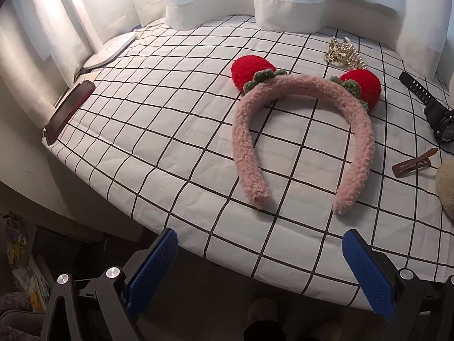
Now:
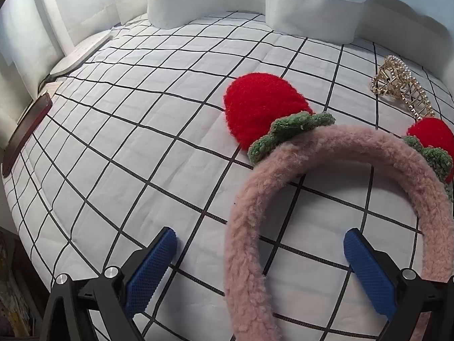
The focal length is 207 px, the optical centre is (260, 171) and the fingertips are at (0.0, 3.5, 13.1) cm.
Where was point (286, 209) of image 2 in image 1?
[264, 117]
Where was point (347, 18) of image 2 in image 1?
[310, 15]
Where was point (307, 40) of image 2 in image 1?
[284, 33]
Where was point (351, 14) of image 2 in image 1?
[313, 12]
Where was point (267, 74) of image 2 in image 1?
[255, 55]
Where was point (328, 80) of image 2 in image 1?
[294, 57]
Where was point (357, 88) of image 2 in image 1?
[314, 60]
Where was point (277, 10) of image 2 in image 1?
[262, 14]
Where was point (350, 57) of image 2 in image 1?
[314, 42]
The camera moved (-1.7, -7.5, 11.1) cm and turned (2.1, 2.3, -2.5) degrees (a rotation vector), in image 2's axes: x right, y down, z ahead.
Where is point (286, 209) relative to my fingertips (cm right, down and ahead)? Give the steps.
Match in image 1: (264, 117)
Lens distortion: small
With the camera's turn undone = (264, 117) rotated by (-2.1, -2.3, 2.5) degrees = (258, 125)
Disparity in y = 125 - 209 = -84 px
Pixels from centre = 125 - 171 = -46 px
Depth = (focal length · move down - pixels from centre · move ahead) / disparity = (207 · (-7.5) - (-46) · 11.1) / (-84) = (-1552.5 - (-510.6)) / (-84) = -1041.9 / (-84) = 12.4 cm
Right of the camera = (x - centre x) · depth / focal length = (286 - 260) · 12.4 / 207 = 1.6 cm
Down from the camera = (y - centre y) · depth / focal length = (209 - 171) · 12.4 / 207 = 2.3 cm
From the fingertips = (right, down, depth) - fingertips = (1.6, 2.3, 12.4) - (0.0, 3.5, 13.1) = (1.6, -1.2, -0.7) cm
Would closing now pinch that exact spot? maybe
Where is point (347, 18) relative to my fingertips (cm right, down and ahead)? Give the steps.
Match in image 1: (310, 15)
Lens distortion: too large to triangulate
Depth by eye ≈ 18.8 cm
Right of the camera ≈ 10.9 cm
Down from the camera ≈ -19.1 cm
From the fingertips = (right, down, depth) - fingertips = (10.9, -19.1, 18.8) - (0.0, 3.5, 13.1) = (10.9, -22.6, 5.7) cm
Would closing now pinch that exact spot? no
